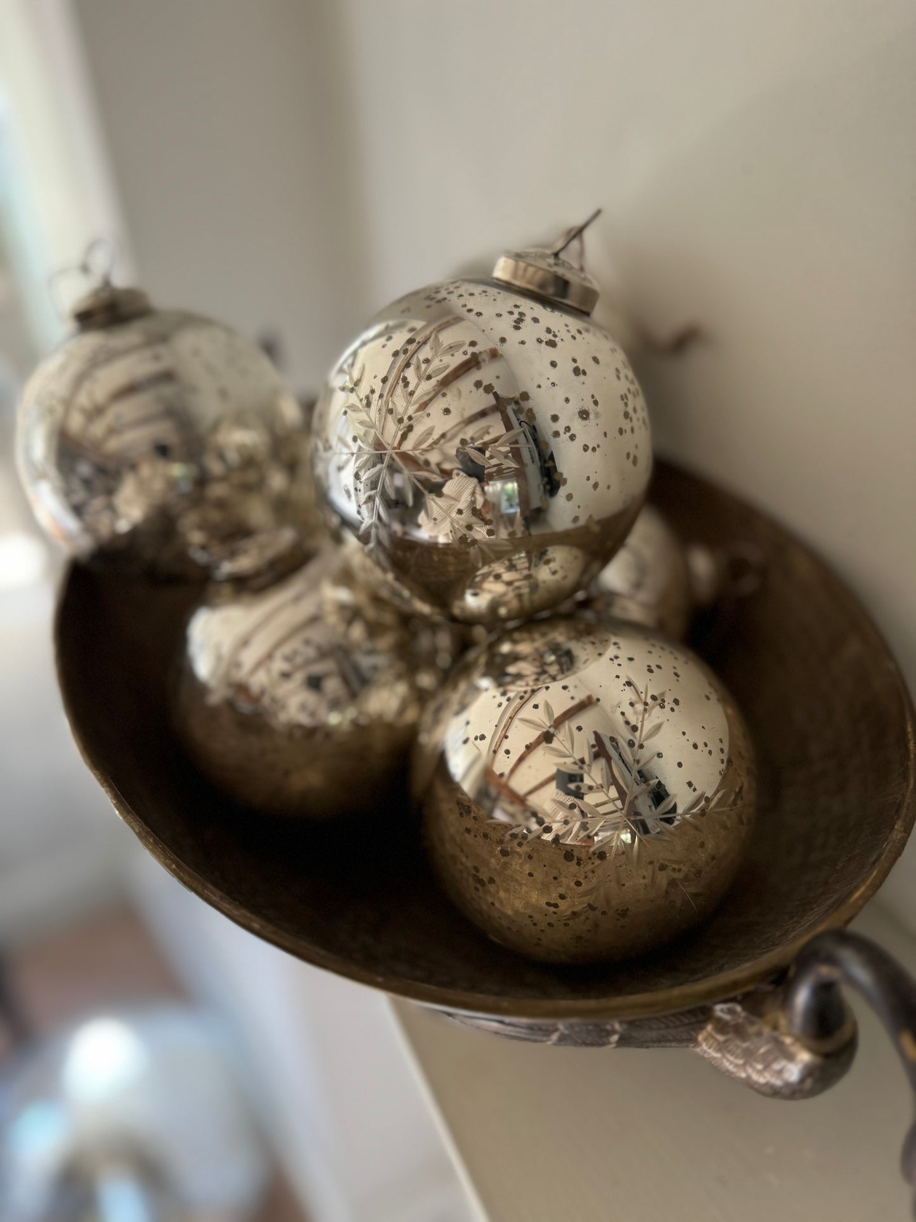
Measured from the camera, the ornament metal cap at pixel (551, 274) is 29.7 centimetres away.
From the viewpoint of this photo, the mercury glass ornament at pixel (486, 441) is 27.9 centimetres away.
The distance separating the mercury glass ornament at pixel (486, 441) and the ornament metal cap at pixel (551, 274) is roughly 5.3 centimetres.
